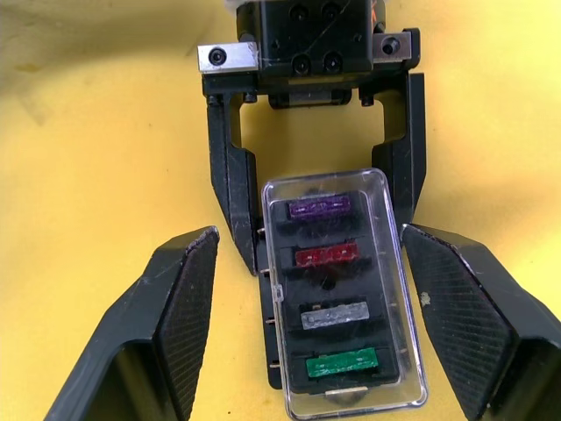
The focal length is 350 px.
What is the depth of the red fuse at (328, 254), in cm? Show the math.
True size ≈ 2.1 cm
Endpoints: (296, 260), (358, 250)
Apparent size = √((358 − 296)² + (260 − 250)²) = 63 px
Distance = focal length × true size ÷ apparent size = 350 × 2.1 ÷ 63 = 11.7 cm
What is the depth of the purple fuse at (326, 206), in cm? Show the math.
True size ≈ 2.1 cm
Endpoints: (289, 211), (350, 204)
Apparent size = √((350 − 289)² + (211 − 204)²) = 61 px
Distance = focal length × true size ÷ apparent size = 350 × 2.1 ÷ 61 = 12.0 cm
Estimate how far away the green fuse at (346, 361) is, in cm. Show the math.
True size ≈ 2.2 cm
Endpoints: (307, 369), (376, 356)
Apparent size = √((376 − 307)² + (369 − 356)²) = 70 px
Distance = focal length × true size ÷ apparent size = 350 × 2.2 ÷ 70 = 11.0 cm
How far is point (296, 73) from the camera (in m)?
0.111
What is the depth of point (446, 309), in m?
0.079
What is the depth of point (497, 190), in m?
0.149
